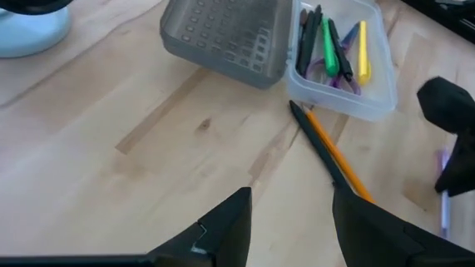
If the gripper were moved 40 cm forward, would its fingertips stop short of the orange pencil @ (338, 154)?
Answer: Nope.
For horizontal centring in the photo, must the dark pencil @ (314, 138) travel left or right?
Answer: left
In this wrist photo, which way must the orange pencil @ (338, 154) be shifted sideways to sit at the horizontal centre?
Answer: left
